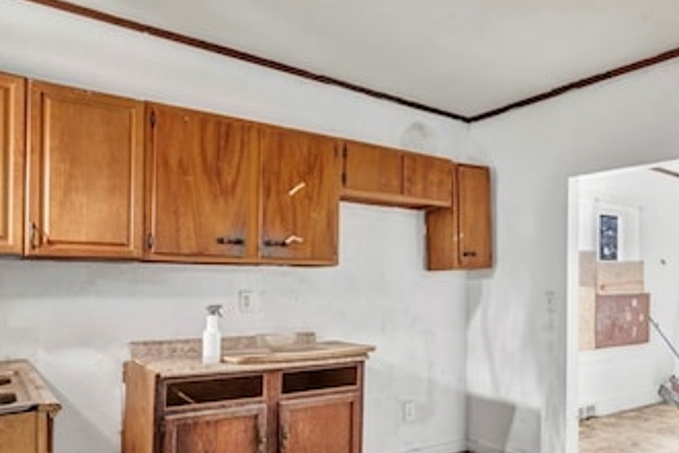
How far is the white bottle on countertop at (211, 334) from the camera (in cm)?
283.0
